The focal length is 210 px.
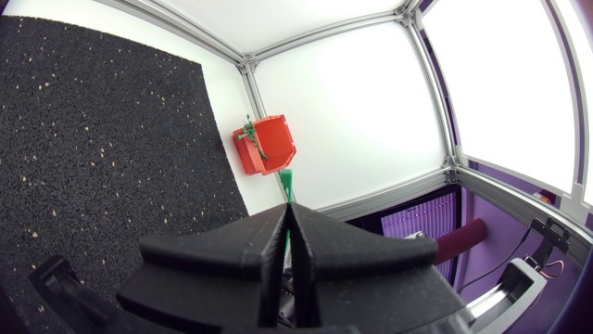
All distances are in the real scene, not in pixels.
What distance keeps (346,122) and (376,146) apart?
6.34 inches

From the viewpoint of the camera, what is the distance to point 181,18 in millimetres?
384

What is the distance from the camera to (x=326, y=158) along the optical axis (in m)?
0.850

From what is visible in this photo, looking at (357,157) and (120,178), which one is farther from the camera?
(357,157)

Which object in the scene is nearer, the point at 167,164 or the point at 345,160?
the point at 167,164

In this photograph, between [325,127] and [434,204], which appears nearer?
[325,127]

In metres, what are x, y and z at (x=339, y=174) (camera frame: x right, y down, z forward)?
(0.214, 0.097, 0.849)

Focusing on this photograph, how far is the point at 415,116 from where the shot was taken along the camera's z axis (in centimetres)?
75.2

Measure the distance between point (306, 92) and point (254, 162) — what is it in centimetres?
41.9

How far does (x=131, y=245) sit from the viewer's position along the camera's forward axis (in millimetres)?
181

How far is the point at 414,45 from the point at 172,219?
1.004m

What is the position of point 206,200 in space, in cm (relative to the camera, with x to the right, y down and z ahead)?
(-15.2, 9.2, 36.3)

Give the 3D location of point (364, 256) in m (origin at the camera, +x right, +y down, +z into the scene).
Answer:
(0.016, 0.022, 0.037)

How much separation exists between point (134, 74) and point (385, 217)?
9.379 feet

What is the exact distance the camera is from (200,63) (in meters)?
0.475

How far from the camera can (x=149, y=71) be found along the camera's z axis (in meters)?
0.291

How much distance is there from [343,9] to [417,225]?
9.247 feet

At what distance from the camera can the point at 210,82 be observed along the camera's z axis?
539 millimetres

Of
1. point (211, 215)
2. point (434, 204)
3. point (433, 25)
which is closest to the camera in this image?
point (211, 215)

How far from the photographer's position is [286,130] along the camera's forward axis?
29.26 inches

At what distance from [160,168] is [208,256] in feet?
0.978

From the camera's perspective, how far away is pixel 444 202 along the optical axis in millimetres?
2238

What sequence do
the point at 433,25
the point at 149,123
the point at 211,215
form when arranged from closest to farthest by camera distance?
1. the point at 149,123
2. the point at 211,215
3. the point at 433,25
